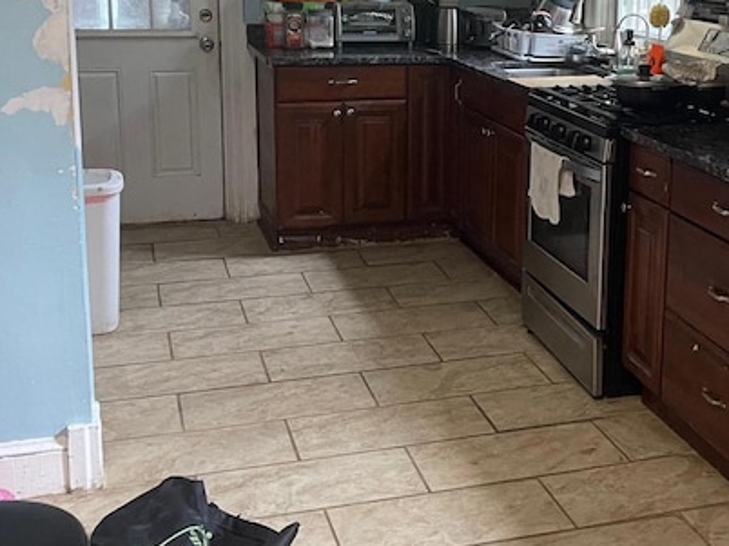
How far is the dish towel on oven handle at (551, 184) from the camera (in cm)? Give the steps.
Opposite edges: (553, 152), (551, 225)
Physical span ≈ 24.6 cm
Apparent span = √((553 − 551)² + (225 − 152)²) = 73 px
Focal length ≈ 1150 px
Depth = focal length × physical span / apparent span = 1150 × 24.6 / 73 = 387.5 cm
